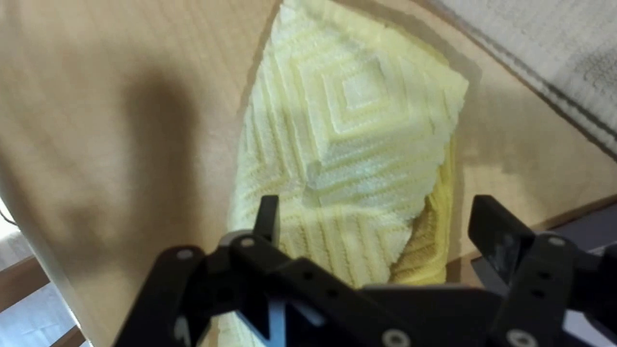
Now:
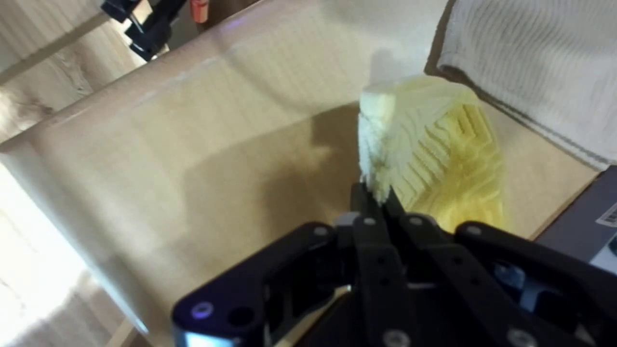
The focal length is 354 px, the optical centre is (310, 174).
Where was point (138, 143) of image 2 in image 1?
out of view
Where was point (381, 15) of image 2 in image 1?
out of view
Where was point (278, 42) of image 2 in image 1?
out of view
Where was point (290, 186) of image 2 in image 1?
[154, 93]
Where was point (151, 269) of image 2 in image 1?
[10, 149]
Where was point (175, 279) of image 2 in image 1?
[33, 166]
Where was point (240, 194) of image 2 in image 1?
[97, 90]
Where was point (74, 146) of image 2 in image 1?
out of view
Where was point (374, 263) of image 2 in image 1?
on the gripper
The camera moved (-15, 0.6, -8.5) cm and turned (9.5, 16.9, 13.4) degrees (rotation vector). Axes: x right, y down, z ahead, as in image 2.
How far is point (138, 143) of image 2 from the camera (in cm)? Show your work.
Match in image 1: out of view, so can't triangulate
Depth ≈ 24.7 cm
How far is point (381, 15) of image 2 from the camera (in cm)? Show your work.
Match in image 1: out of view, so can't triangulate
Depth ≈ 27.8 cm
